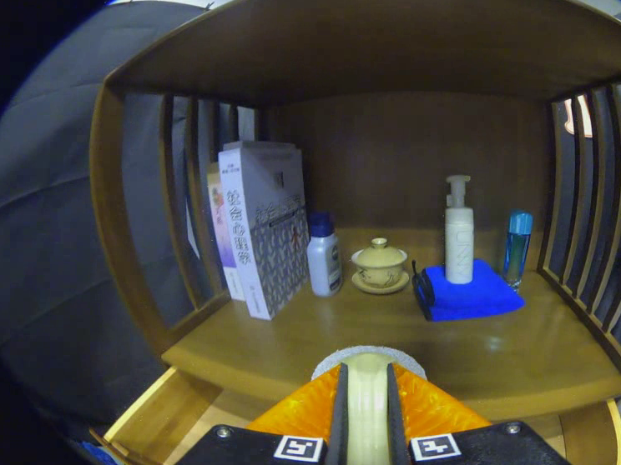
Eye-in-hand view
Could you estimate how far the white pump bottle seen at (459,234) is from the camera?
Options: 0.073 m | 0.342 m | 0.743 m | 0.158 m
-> 0.342 m
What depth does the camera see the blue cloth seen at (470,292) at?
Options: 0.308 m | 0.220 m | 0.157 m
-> 0.308 m
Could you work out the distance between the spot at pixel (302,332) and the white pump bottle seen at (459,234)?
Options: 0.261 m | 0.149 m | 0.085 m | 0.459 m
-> 0.261 m
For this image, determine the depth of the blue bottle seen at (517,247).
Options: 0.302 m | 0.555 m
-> 0.302 m
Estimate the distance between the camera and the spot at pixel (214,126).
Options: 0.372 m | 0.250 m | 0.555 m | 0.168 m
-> 0.372 m
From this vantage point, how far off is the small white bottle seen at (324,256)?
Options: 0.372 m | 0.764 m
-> 0.372 m
